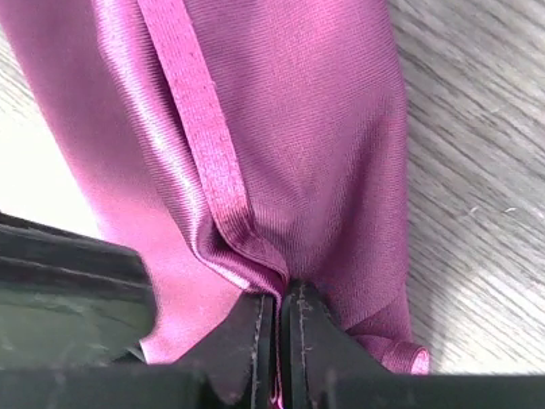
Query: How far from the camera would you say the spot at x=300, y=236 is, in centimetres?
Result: 12.2
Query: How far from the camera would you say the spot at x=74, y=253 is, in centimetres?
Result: 10.6
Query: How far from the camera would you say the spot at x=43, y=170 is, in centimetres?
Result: 18.9
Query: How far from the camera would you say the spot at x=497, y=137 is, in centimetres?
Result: 11.6
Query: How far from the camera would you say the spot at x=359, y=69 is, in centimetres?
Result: 11.3
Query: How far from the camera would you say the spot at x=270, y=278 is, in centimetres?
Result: 12.1
